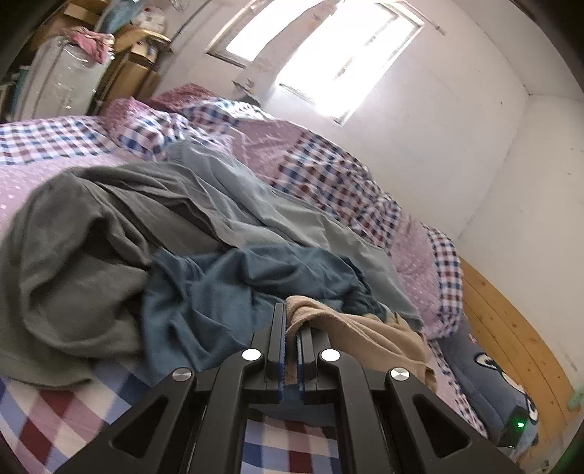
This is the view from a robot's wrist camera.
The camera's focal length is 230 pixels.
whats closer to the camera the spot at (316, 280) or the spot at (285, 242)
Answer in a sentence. The spot at (316, 280) is closer to the camera.
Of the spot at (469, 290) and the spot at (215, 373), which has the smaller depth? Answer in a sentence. I'd say the spot at (215, 373).
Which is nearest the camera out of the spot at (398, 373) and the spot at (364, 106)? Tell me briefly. The spot at (398, 373).
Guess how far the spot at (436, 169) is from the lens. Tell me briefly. Close to 112.3 centimetres.
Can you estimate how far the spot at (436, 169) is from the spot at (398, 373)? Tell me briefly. 150.6 centimetres
